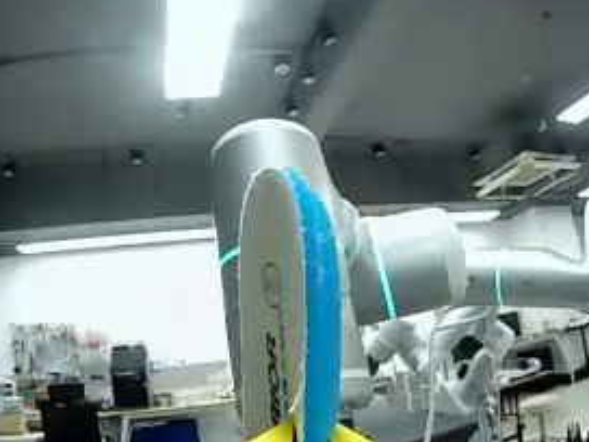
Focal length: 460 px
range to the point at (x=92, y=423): 10 feet
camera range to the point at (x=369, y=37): 9 feet
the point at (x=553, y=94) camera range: 14 feet
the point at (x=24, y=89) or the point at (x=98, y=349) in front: the point at (x=24, y=89)
